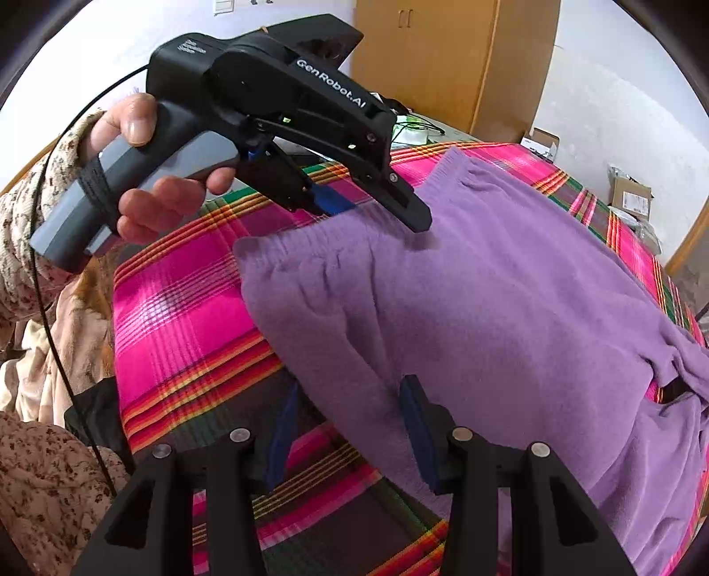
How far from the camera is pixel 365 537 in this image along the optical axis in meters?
0.093

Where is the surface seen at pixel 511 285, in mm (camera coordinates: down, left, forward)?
(-18, -112, 168)

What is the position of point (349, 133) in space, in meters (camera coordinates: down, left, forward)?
(-0.076, 0.001, 0.099)

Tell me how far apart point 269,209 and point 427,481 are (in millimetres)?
228

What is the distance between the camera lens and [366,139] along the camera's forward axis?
0.327 feet

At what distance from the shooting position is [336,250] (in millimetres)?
171

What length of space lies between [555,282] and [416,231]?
0.131 m

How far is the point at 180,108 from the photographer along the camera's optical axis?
0.274 feet

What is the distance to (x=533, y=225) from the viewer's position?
213 millimetres

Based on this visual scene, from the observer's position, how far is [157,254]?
189 mm

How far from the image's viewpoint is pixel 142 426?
0.112 m

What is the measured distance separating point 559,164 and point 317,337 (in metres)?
1.457

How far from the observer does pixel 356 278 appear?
0.525ft

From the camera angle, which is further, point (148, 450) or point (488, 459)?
point (148, 450)

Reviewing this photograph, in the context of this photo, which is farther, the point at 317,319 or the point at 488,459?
the point at 317,319

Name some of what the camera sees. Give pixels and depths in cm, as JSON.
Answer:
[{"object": "plaid cover", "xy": [177, 310], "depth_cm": 15.8}]

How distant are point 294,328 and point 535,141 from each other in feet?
4.673
